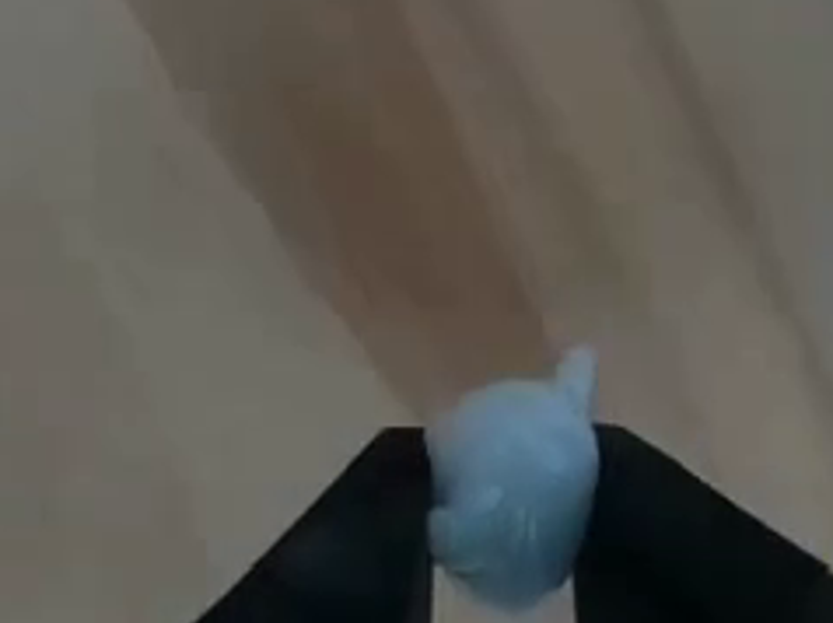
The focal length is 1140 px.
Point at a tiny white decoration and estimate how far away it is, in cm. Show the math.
Location: (512, 484)
Edges: (514, 379), (514, 607)
Span in pixels = 607 - 379 = 228 px
Physical span ≈ 1.8 cm
Distance from the camera = focal length × physical span / span in pixels = 1140 × 1.8 / 228 = 9.0 cm
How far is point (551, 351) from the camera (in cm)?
13.0
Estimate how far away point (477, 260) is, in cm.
12.7
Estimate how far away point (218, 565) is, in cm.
14.0
